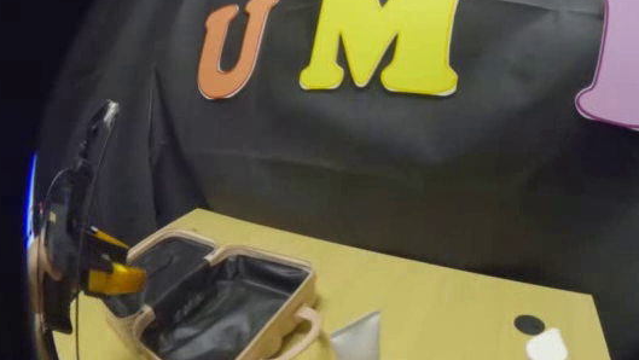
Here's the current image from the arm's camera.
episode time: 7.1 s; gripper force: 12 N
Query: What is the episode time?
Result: 7.1 s
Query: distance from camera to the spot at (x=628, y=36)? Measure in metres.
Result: That's 0.430 m.
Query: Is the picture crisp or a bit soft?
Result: A bit soft and blurry
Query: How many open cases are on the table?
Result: Just one
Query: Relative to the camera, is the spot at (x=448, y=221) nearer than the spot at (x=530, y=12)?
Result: no
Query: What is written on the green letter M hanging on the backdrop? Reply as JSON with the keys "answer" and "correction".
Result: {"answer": null, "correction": "The letter M is yellow, not green, and no writing is visible on it."}
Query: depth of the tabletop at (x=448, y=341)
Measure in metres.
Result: Its depth is about 0.499 m.
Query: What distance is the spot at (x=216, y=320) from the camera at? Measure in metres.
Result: 0.592 m.
